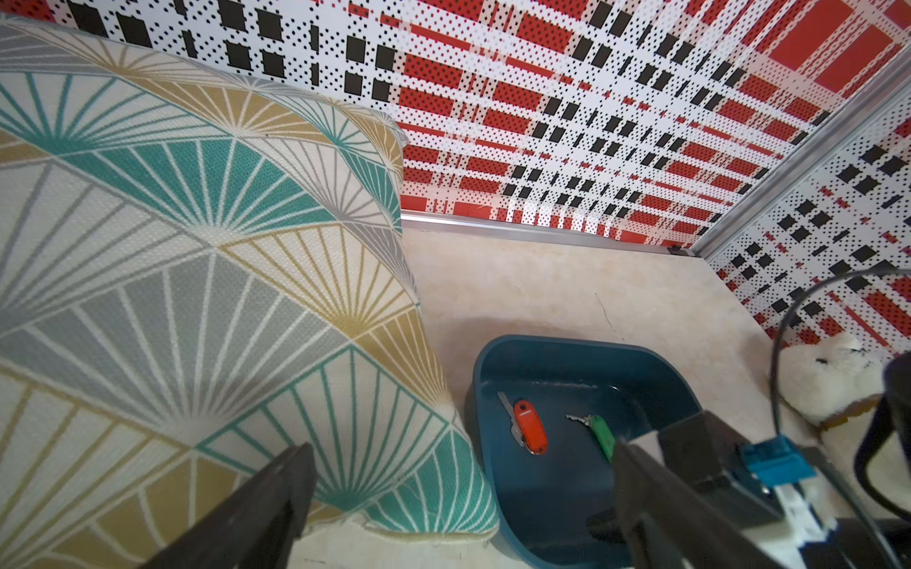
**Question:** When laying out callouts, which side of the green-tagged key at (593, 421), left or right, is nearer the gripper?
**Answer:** left

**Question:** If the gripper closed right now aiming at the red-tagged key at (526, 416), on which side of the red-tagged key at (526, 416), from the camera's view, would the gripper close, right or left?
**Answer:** left

